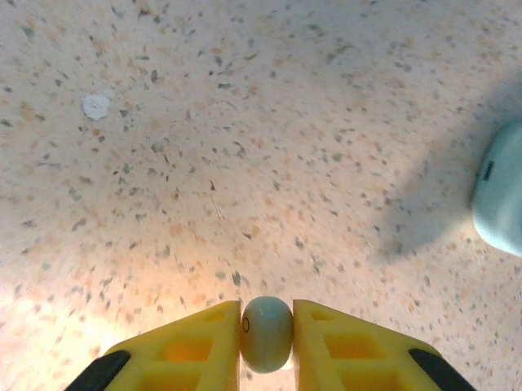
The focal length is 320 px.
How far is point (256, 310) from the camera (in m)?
0.089
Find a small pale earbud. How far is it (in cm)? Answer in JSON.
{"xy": [267, 327], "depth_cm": 8.6}
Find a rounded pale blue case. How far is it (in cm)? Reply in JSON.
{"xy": [499, 191], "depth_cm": 12.6}
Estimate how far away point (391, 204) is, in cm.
12.9
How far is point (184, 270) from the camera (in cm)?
11.0
